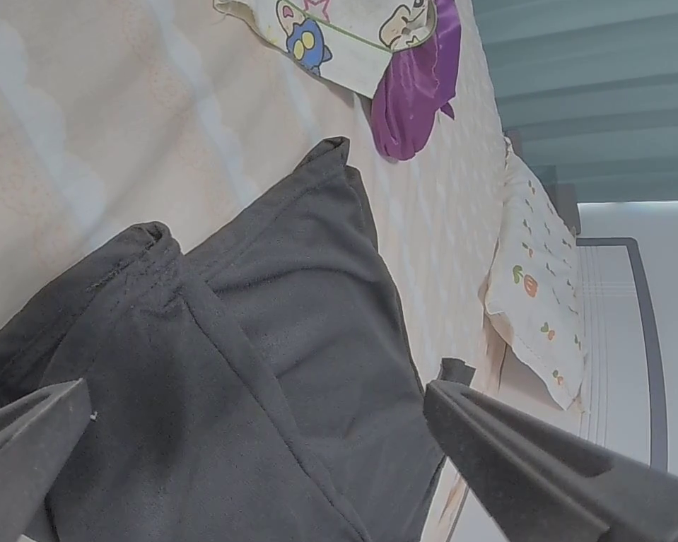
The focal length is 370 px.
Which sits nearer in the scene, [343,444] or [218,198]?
[218,198]

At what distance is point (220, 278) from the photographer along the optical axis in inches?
6.58

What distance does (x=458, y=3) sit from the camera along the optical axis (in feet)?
2.34

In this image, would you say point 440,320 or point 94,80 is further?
point 440,320

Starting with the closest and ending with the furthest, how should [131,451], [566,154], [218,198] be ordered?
[131,451]
[218,198]
[566,154]

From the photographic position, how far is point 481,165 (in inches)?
29.43

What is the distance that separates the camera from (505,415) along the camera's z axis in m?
0.08

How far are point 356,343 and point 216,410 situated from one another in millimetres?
131

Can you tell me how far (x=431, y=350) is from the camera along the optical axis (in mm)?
477

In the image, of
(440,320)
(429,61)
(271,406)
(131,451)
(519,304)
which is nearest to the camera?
(131,451)

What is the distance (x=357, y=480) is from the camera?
0.32m

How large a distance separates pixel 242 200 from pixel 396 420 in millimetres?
272

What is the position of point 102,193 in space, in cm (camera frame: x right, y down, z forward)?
(-9.0, -2.8, 11.9)

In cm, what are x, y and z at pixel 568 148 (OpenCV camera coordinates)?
(98.9, -47.3, 141.4)

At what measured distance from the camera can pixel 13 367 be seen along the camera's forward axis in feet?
0.30

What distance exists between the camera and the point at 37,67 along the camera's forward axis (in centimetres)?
8.8

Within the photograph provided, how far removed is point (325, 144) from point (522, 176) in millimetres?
1003

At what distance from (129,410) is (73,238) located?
7.3 centimetres

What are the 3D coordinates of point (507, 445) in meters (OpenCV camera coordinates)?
(0.035, 0.036, 0.072)

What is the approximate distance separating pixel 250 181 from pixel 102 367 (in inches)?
4.61

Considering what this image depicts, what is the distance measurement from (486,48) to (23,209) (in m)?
1.59

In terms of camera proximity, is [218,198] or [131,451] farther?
[218,198]

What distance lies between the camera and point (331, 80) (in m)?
0.23
